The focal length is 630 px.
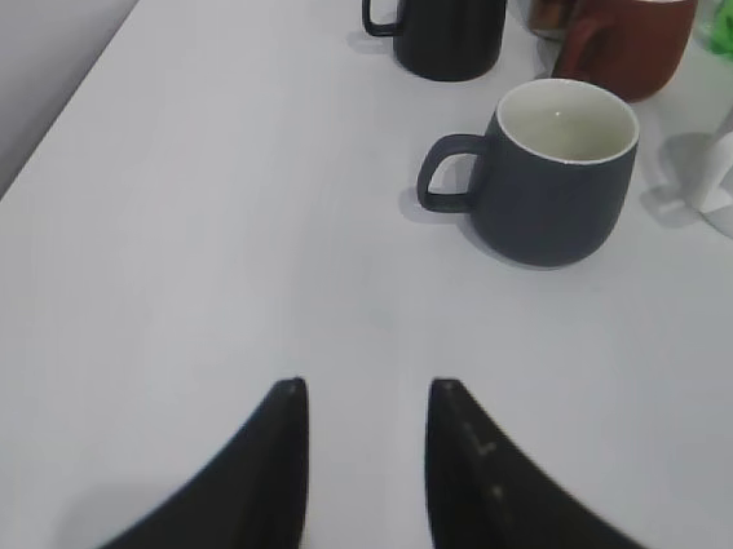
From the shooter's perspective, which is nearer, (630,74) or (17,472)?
(17,472)

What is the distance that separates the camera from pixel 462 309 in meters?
0.364

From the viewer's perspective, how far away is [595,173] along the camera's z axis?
0.334 meters

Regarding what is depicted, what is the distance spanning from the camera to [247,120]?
1.563 feet

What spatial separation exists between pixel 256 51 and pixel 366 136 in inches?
5.85

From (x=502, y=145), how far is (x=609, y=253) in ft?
0.354

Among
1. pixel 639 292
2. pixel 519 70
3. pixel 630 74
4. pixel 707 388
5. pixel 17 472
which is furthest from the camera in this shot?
pixel 519 70

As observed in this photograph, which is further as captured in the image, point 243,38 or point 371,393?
point 243,38

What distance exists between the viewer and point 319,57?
538 millimetres

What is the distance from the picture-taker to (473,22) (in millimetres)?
486

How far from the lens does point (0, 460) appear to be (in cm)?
29.6

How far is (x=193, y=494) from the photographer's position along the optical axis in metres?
0.080

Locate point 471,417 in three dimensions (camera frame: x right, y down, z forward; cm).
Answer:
(1.6, 2.2, 10.1)

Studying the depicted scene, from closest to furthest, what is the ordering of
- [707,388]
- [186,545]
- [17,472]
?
1. [186,545]
2. [17,472]
3. [707,388]

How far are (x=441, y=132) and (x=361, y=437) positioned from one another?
0.255m

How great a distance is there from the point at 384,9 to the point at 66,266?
383 millimetres

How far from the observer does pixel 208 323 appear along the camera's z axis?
0.351 m

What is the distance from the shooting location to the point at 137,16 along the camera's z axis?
0.574 meters

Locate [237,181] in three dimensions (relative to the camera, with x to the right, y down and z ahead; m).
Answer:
(-0.088, -0.064, 0.431)

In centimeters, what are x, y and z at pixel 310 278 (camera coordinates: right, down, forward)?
(-3.3, 0.2, 37.5)

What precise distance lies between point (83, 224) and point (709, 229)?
1.302 ft

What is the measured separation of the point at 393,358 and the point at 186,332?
4.47 inches

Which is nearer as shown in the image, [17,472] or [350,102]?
[17,472]
